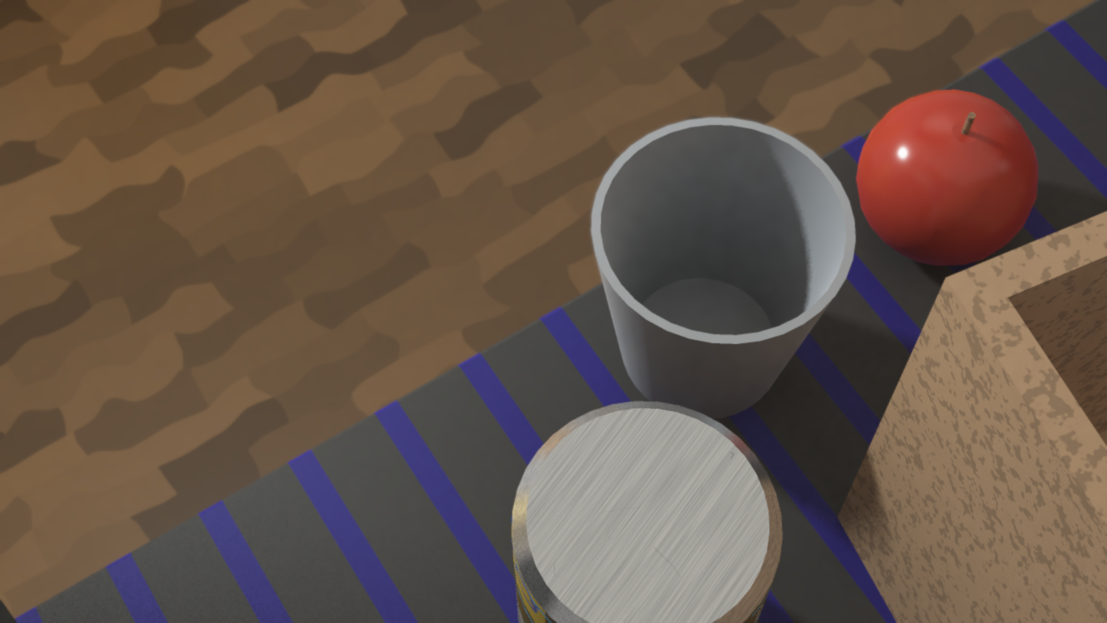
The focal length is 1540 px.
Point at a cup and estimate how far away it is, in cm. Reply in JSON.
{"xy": [718, 258], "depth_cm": 56.4}
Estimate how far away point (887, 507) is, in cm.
48.4
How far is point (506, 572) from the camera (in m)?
0.526
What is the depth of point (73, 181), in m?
1.645
